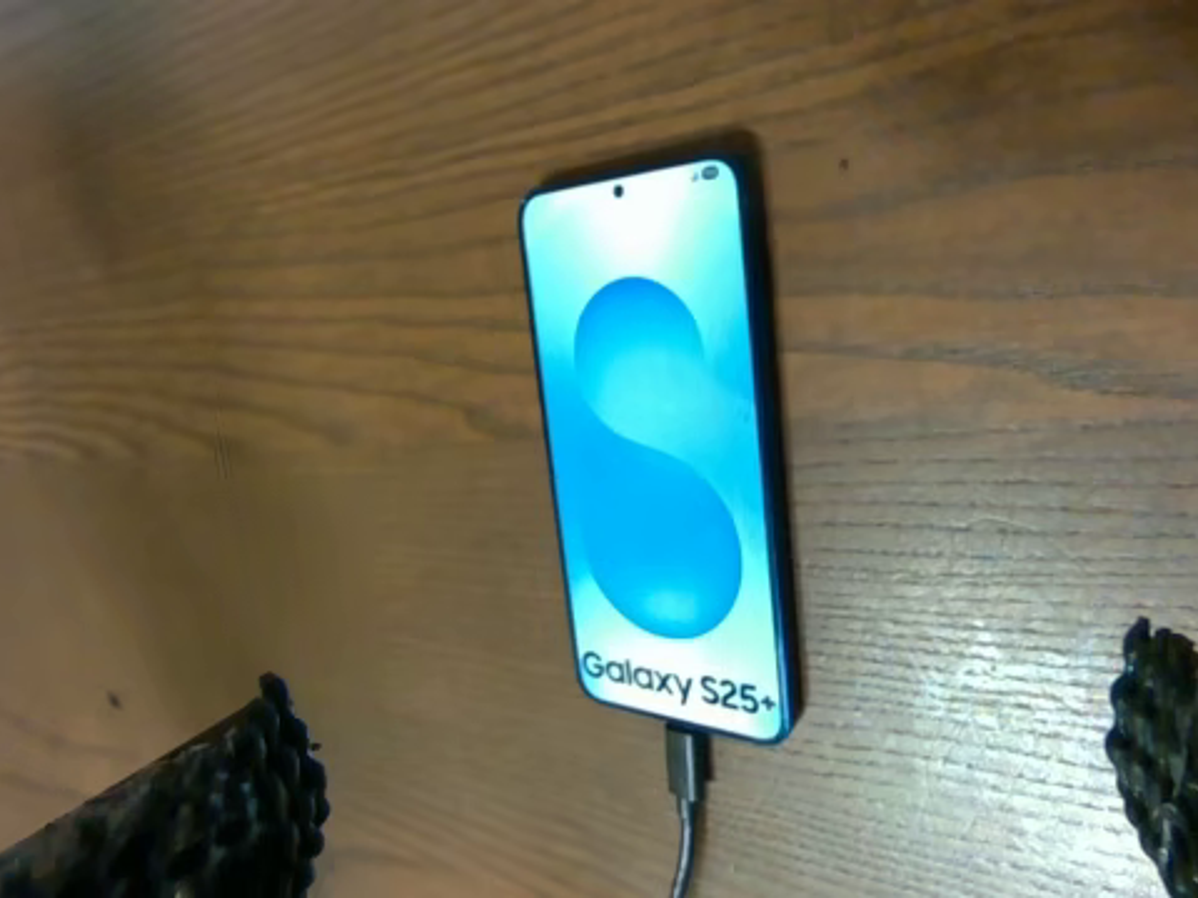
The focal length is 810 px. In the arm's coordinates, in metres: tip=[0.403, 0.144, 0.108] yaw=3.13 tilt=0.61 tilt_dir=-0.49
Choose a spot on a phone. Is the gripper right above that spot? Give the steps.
Phone: pixel (640, 238)
Where the gripper would land: (947, 524)
Error right in the picture: about -0.080 m
Error up in the picture: about 0.069 m
Picture right, in the arm's axes = (cos(yaw), sin(yaw)) = (cos(3.13), sin(3.13)) = (-1.000, 0.012)
Picture up, in the arm's axes = (-sin(yaw), cos(yaw)) = (-0.012, -1.000)
Move = error right * picture right + error up * picture up = -0.080 * (-1.000, 0.012) + 0.069 * (-0.012, -1.000) = (0.079, -0.070) m
Goal = tip + move = (0.403, 0.144) + (0.079, -0.070) = (0.482, 0.074) m
Distance to move = sqrt(0.079^2 + (-0.070)^2) = 0.106 m
Lined up (within 0.02 m)? 0.106 >= 0.02, so no
